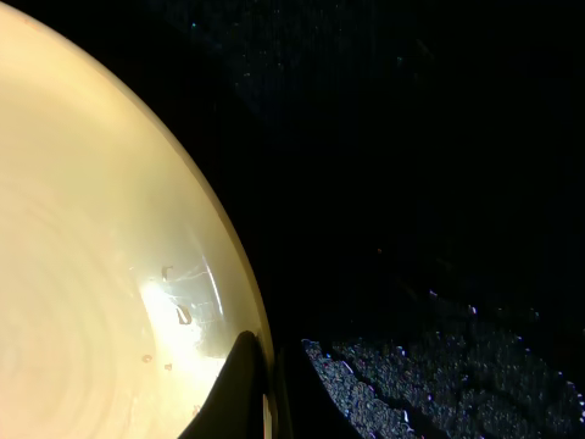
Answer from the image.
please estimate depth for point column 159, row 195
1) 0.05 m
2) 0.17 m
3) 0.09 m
3)

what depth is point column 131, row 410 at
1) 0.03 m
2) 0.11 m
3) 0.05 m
2)

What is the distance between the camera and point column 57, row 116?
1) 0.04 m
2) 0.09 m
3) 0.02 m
2)

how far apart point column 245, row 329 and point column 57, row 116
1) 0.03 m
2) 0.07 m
2)

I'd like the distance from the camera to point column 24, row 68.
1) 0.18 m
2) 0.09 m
2)

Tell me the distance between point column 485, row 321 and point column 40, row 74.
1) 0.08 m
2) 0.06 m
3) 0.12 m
3)

